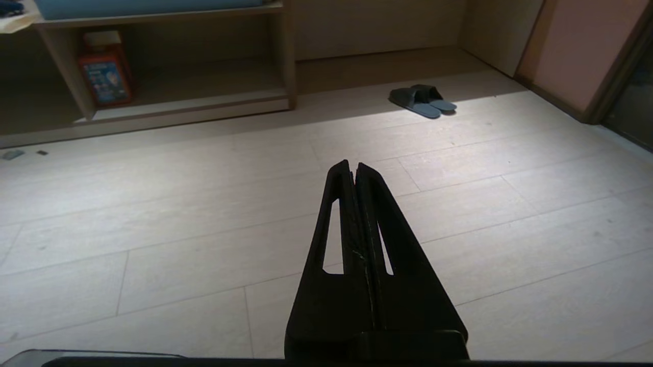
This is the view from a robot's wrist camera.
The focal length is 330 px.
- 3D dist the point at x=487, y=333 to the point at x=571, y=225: 0.48 m
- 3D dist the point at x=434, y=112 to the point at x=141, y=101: 1.26 m
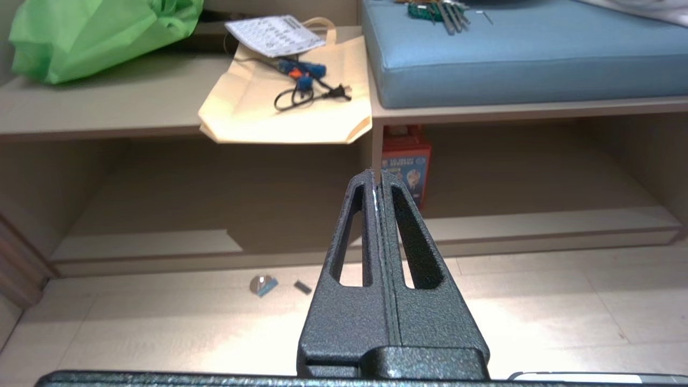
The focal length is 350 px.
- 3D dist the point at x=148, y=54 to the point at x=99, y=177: 0.41 m
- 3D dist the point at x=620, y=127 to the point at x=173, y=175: 1.35 m
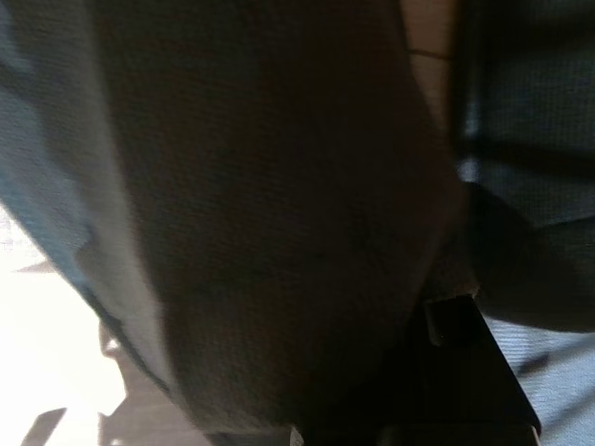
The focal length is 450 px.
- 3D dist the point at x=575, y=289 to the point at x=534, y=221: 0.02 m
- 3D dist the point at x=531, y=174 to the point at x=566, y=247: 0.02 m
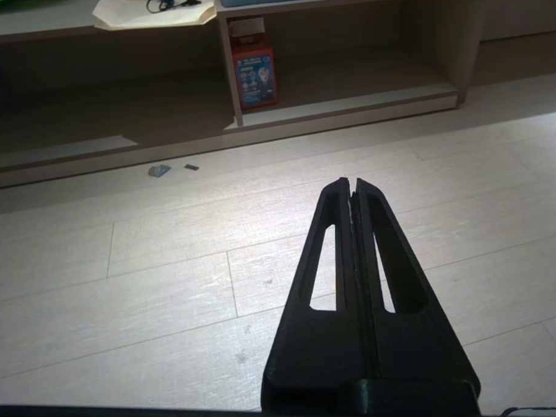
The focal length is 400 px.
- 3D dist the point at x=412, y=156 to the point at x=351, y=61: 0.56 m
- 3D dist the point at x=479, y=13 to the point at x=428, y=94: 0.29 m
